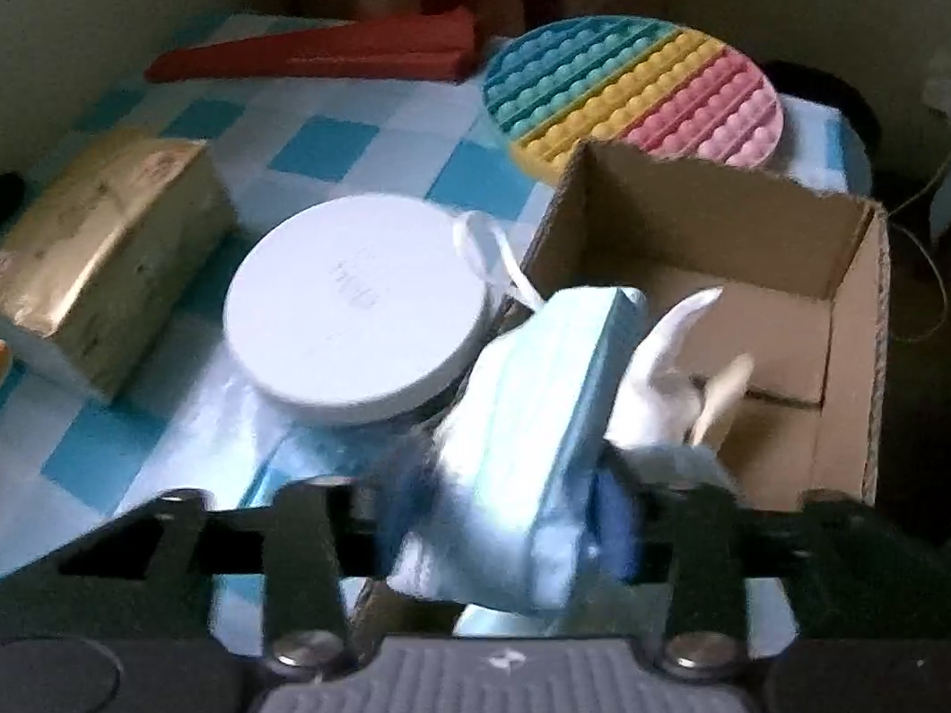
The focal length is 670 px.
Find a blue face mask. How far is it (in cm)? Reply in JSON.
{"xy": [502, 541], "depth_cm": 13.1}
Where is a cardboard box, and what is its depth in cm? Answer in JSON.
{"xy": [89, 273], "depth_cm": 25.1}
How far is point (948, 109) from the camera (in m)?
0.911
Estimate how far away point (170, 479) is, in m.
0.255
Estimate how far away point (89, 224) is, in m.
0.270
